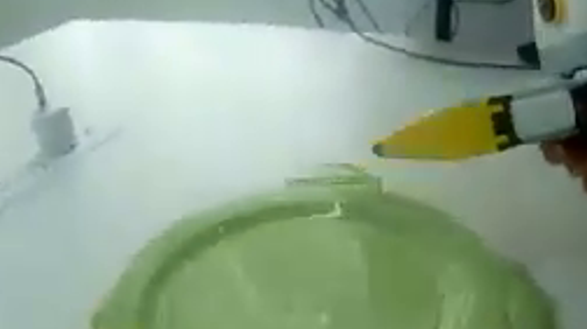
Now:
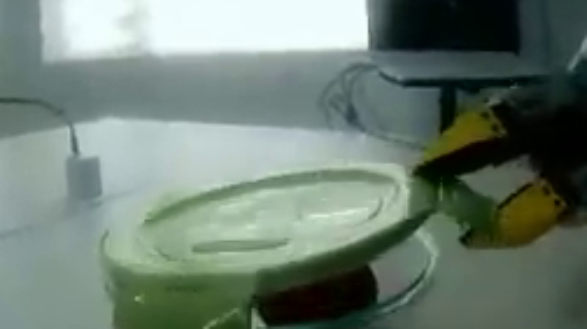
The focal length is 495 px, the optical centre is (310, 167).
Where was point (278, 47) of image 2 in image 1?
out of view
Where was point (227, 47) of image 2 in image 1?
out of view
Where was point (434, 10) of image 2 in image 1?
out of view
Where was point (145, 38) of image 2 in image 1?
out of view
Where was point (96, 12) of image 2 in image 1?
out of view
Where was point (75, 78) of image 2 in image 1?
out of view
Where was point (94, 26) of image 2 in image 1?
out of view
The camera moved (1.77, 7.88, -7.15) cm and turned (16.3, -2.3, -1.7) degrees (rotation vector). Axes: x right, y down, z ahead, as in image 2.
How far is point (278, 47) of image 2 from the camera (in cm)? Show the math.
In image 1: out of view, so can't triangulate
Depth ≈ 158.0 cm
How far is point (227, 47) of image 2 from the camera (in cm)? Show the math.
In image 1: out of view, so can't triangulate
Depth ≈ 166.4 cm
